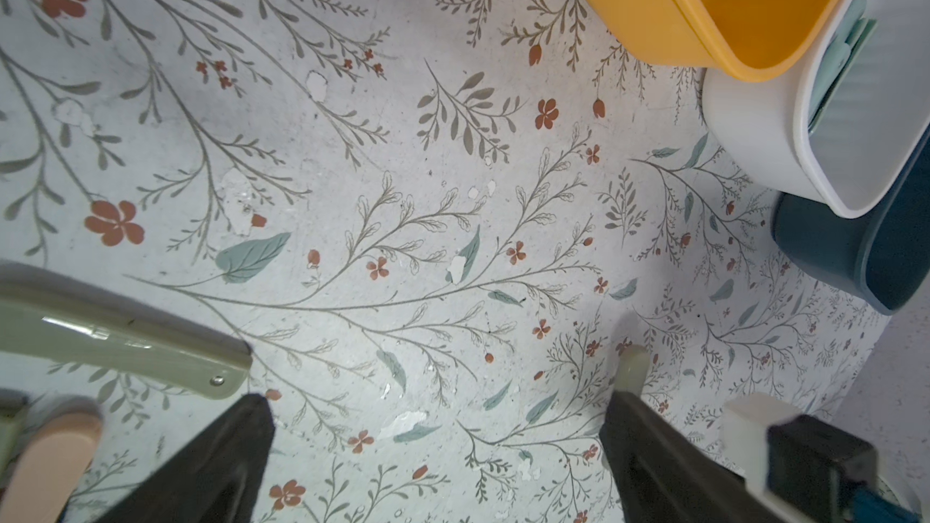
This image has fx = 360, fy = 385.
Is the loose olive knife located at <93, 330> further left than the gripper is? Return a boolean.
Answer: True
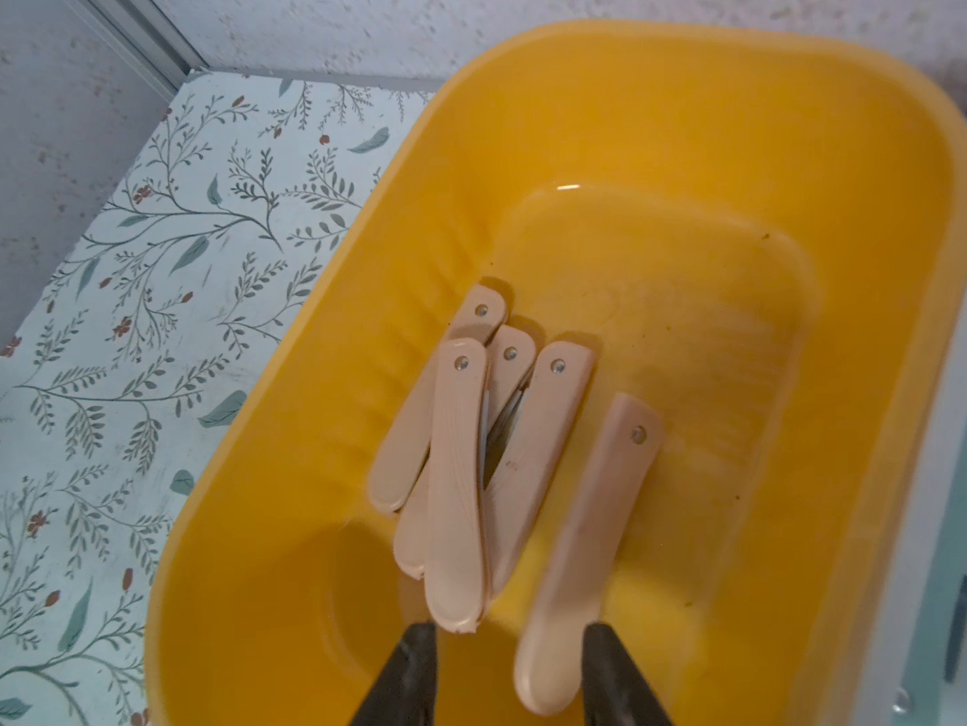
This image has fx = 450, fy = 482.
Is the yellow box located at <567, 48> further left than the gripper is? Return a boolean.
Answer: False
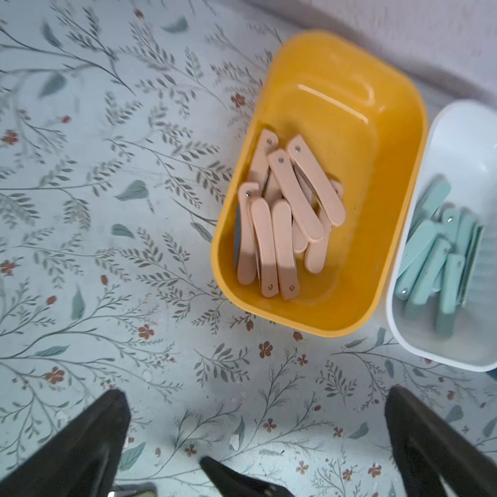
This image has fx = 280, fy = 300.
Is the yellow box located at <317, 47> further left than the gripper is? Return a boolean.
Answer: False
